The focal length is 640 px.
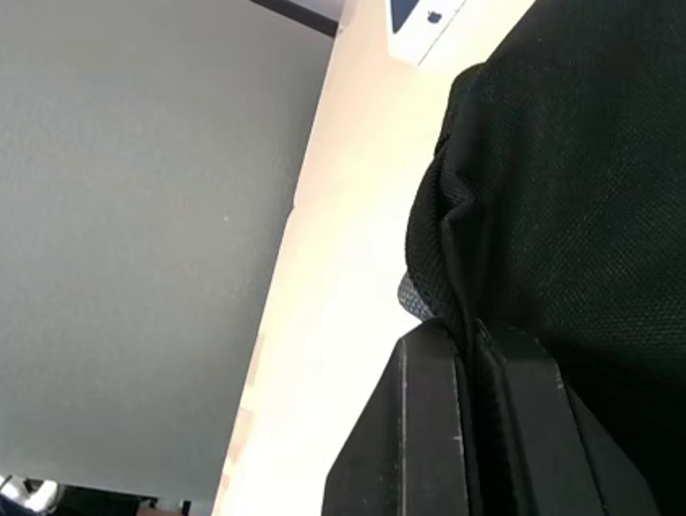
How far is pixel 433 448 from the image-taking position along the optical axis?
0.066 meters

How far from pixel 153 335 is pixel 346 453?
2.441 feet

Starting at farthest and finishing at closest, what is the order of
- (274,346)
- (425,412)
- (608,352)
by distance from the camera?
(274,346)
(608,352)
(425,412)

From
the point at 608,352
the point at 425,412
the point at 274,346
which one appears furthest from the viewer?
the point at 274,346

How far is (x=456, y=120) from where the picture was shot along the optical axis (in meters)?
0.125

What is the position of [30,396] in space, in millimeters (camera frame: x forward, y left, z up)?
(741, 359, -160)

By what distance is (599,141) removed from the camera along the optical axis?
0.368 ft

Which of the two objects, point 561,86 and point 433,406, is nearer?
point 433,406

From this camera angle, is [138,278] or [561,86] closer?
[561,86]

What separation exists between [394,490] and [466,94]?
3.51 inches

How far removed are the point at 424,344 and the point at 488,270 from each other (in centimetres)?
3.0

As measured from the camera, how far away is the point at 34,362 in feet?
2.437

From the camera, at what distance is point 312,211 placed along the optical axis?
633mm

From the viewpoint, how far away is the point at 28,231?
750mm

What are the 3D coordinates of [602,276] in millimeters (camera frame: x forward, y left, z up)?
(101, -42, -3)

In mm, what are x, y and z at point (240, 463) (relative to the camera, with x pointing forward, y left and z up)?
(619, 99, -200)

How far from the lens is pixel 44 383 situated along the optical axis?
2.445 ft

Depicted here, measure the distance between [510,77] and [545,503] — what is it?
0.301 ft

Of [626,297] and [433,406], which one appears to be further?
[626,297]

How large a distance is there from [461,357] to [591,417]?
19 millimetres

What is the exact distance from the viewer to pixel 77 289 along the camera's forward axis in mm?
753

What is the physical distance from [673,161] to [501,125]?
3.3 centimetres

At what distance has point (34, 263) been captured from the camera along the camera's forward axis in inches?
29.38
